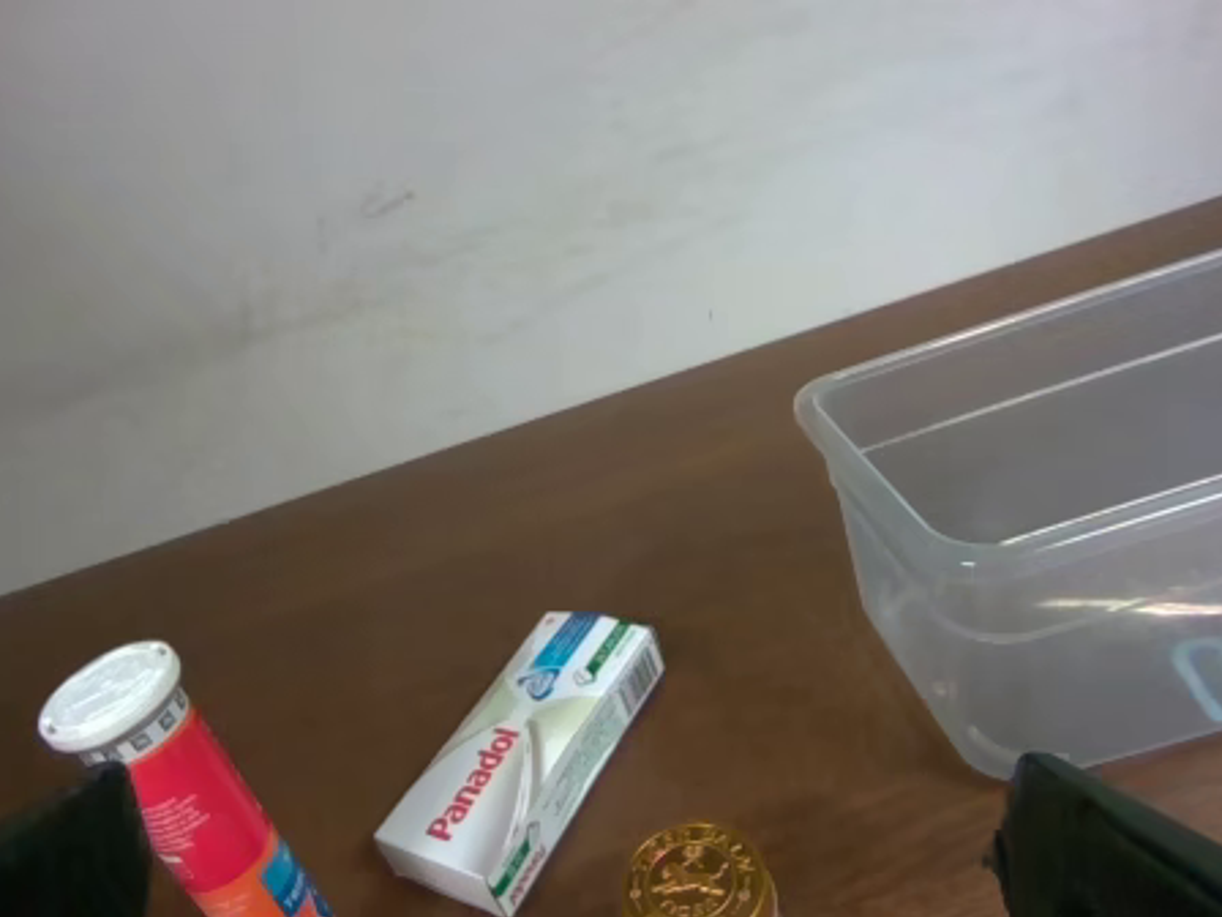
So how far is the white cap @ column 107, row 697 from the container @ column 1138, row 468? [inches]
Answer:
15
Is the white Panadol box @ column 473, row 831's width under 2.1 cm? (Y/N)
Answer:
N
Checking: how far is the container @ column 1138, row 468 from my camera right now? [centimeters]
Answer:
36
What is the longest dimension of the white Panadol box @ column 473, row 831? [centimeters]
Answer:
12
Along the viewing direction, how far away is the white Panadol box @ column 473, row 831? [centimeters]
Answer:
29
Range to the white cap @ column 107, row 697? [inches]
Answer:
8
